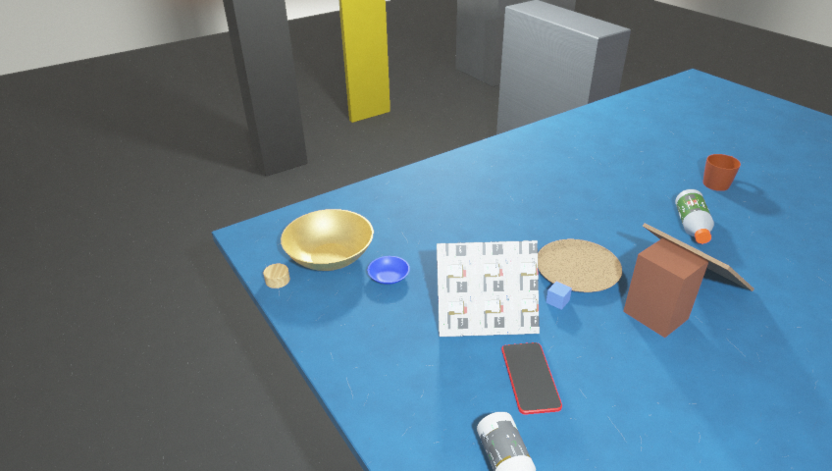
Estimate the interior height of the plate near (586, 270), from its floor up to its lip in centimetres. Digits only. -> 1.0
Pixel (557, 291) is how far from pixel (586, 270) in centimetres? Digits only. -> 12.9
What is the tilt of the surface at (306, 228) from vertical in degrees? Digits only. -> 35
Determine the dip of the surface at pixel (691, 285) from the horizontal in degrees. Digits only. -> 90
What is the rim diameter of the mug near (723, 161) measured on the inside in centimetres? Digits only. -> 7.0
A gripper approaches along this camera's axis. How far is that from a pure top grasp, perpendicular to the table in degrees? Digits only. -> 54
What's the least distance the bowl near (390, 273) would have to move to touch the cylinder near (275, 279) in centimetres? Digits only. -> 15.8
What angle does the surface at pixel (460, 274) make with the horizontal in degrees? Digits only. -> 56
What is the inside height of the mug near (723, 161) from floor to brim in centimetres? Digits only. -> 5.7
